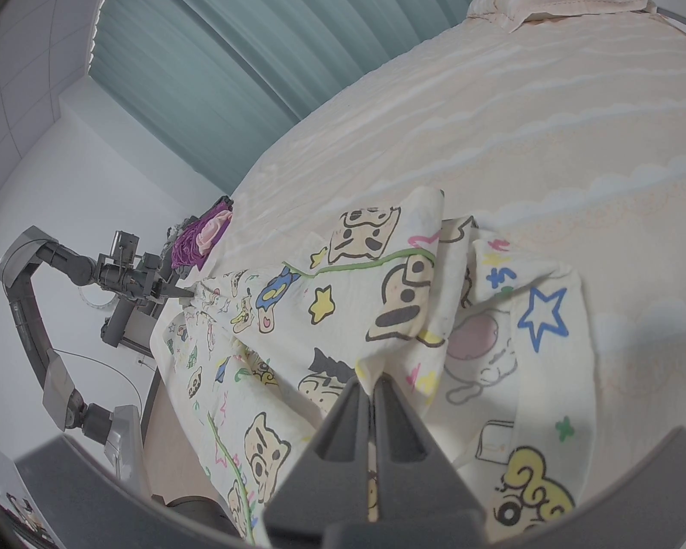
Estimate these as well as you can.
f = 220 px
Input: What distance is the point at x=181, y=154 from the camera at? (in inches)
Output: 79.5 in
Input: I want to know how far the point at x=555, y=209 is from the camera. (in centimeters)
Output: 8.4 cm
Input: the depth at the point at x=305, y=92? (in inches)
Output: 51.1 in
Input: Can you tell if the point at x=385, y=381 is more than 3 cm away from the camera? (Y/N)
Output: Y
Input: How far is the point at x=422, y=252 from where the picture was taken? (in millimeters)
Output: 86 mm
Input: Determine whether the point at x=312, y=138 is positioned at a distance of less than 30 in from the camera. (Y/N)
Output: Y
